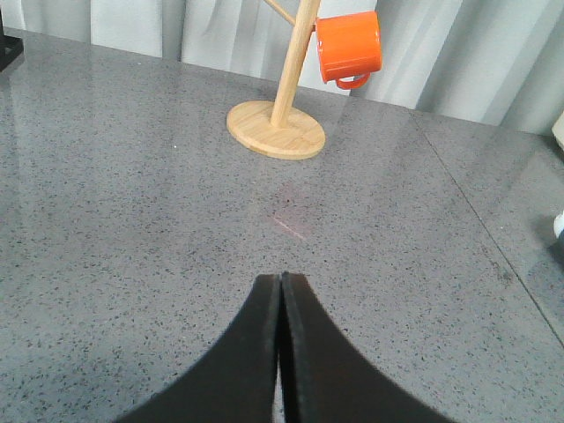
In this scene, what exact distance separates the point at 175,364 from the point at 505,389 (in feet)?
0.832

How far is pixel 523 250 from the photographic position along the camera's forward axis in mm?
503

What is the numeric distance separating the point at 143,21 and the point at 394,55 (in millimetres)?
398

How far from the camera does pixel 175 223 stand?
394 millimetres

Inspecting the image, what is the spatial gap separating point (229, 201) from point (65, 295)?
0.177 meters

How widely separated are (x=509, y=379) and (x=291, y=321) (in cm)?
34.2

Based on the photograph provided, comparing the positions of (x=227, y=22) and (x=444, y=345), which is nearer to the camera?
(x=444, y=345)

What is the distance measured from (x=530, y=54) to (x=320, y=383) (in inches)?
32.52

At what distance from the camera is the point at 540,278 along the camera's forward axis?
1.537ft

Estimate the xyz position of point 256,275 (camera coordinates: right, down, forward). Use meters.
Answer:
(-0.020, 0.063, 0.370)

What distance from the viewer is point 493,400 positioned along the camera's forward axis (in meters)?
0.331

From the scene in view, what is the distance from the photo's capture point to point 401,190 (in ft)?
1.773

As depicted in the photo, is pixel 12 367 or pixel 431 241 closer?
pixel 12 367

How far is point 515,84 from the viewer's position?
0.765 m

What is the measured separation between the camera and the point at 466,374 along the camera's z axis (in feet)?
1.127

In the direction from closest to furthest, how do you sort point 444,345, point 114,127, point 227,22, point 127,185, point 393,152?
point 444,345 < point 127,185 < point 114,127 < point 393,152 < point 227,22

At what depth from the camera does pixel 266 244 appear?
40.2 centimetres

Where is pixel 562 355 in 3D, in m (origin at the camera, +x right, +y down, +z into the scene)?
(0.251, 0.137, 0.387)

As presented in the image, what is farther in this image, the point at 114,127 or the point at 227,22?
the point at 227,22

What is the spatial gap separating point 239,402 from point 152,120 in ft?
1.656

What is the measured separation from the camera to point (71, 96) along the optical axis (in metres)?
0.524

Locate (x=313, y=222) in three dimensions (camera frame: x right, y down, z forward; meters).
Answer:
(0.035, 0.022, 0.445)

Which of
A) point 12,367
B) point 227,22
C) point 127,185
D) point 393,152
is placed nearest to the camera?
point 12,367
